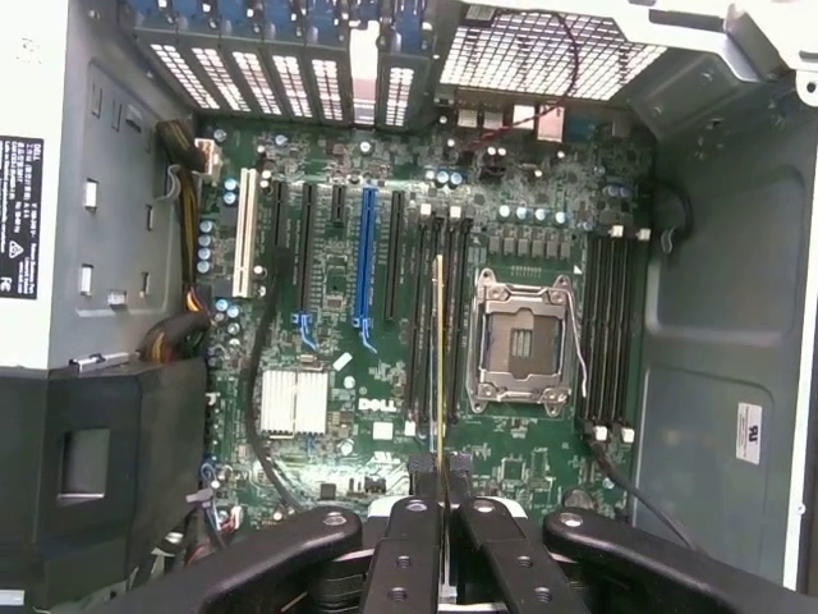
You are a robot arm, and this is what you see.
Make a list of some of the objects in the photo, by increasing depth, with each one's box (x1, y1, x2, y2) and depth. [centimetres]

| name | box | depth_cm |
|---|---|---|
| black cable | [202, 507, 226, 550] | 26.3 |
| black cable | [138, 311, 211, 362] | 28.4 |
| black cable | [157, 536, 187, 556] | 30.3 |
| black cable | [465, 10, 580, 151] | 30.6 |
| black cable | [590, 444, 706, 554] | 32.6 |
| green motherboard | [199, 119, 652, 526] | 35.3 |
| silver CPU socket | [467, 269, 574, 414] | 36.2 |

